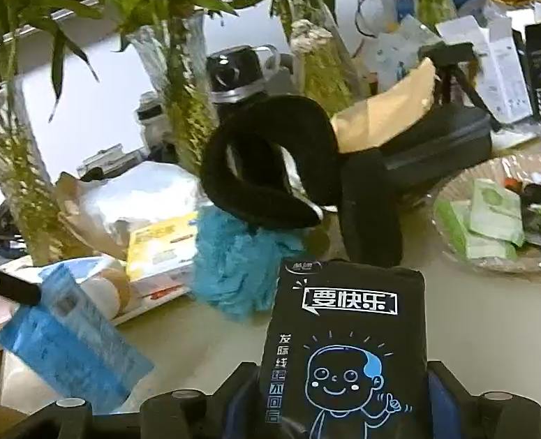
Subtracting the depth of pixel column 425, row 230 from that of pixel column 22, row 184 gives 8.4 centimetres.
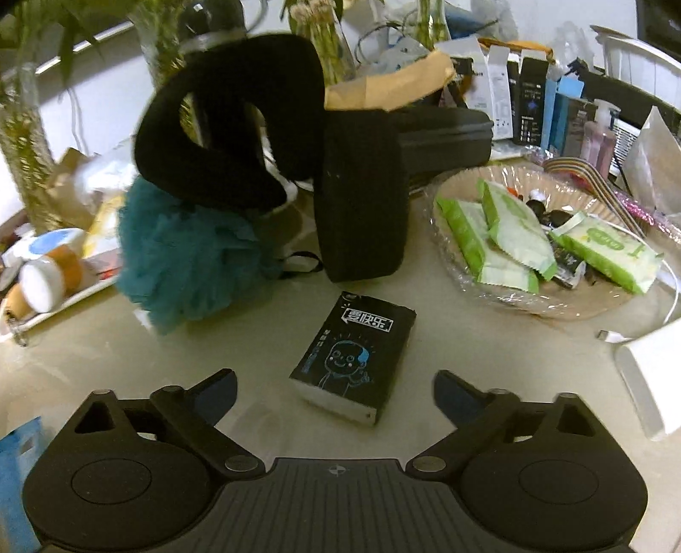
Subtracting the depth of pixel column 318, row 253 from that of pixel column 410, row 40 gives 20.4 centimetres.
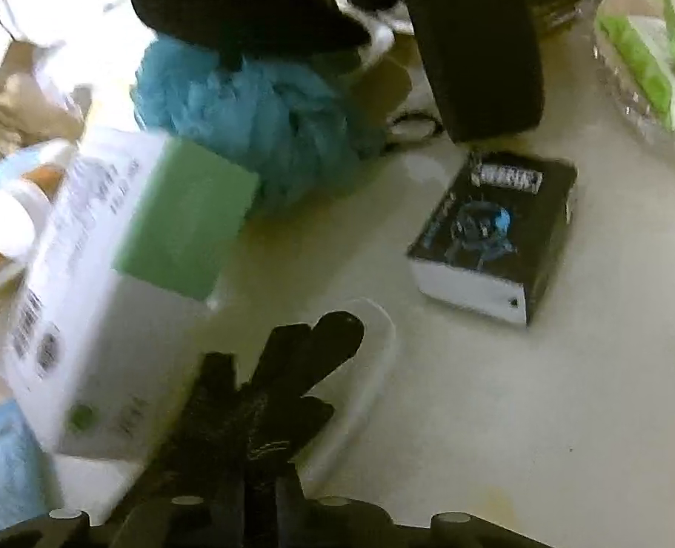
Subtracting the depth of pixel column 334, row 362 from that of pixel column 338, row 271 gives 6.0 centimetres.
